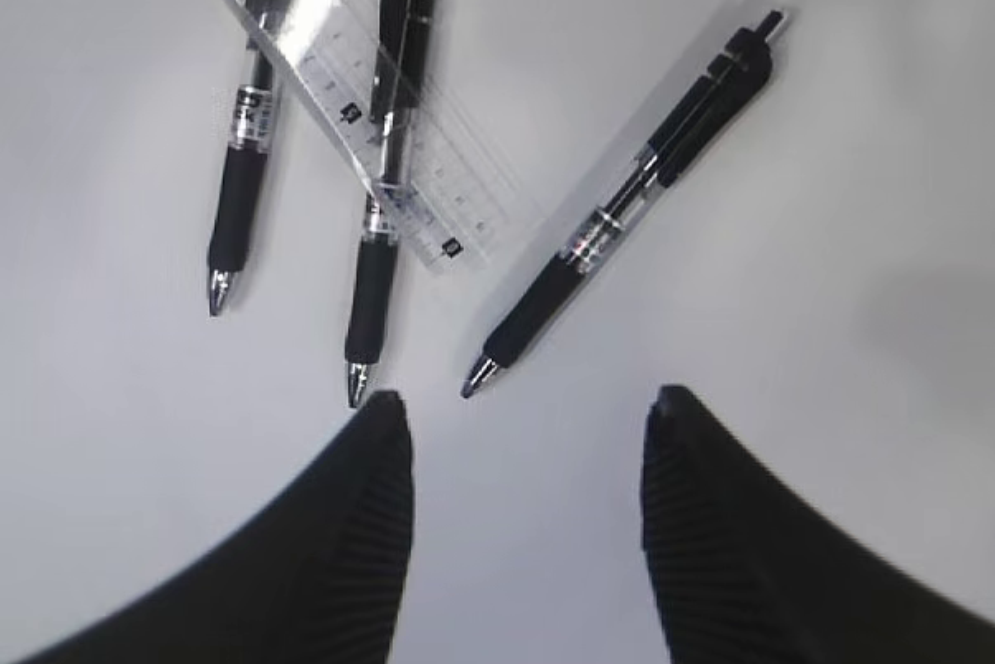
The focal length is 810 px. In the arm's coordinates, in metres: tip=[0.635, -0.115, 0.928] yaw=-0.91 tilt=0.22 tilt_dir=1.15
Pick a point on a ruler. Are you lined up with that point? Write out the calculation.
Ruler: at (459, 207)
Spot straight below the gripper: (559, 222)
Error right in the picture ~ -0.030 m
Error up in the picture ~ 0.006 m
Picture right, in the arm's axes = (cos(yaw), sin(yaw)) = (cos(-0.91), sin(-0.91)) = (0.614, -0.790)
Picture up, in the arm's axes = (-sin(yaw), cos(yaw)) = (0.790, 0.614)
Move = error right * picture right + error up * picture up = -0.030 * (0.614, -0.790) + 0.006 * (0.790, 0.614) = (-0.014, 0.027) m
Goal = tip + move = (0.635, -0.115) + (-0.014, 0.027) = (0.621, -0.088) m
Length of the move = sqrt((-0.014)**2 + 0.027**2) = 0.030 m
Lined up (within 0.02 m)? 0.030 >= 0.02, so no
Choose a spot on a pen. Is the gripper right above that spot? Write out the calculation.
Pen: at (743, 70)
Spot straight below the gripper: (559, 222)
Error right in the picture ~ 0.051 m
Error up in the picture ~ 0.046 m
Picture right, in the arm's axes = (cos(yaw), sin(yaw)) = (cos(-0.91), sin(-0.91)) = (0.614, -0.790)
Picture up, in the arm's axes = (-sin(yaw), cos(yaw)) = (0.790, 0.614)
Move = error right * picture right + error up * picture up = 0.051 * (0.614, -0.790) + 0.046 * (0.790, 0.614) = (0.068, -0.012) m
Goal = tip + move = (0.635, -0.115) + (0.068, -0.012) = (0.703, -0.127) m
Length of the move = sqrt(0.068**2 + (-0.012)**2) = 0.069 m
Lined up (within 0.02 m)? 0.069 >= 0.02, so no
